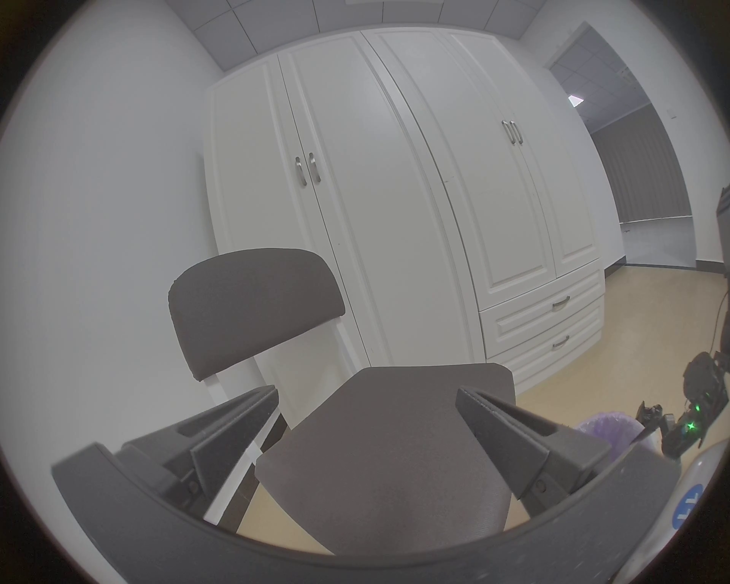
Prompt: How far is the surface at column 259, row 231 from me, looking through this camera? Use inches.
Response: 23.0 in

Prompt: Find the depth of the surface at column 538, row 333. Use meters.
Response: 0.603 m

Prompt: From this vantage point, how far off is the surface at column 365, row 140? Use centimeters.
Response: 54.3 cm

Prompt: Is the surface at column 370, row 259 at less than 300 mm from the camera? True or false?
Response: false

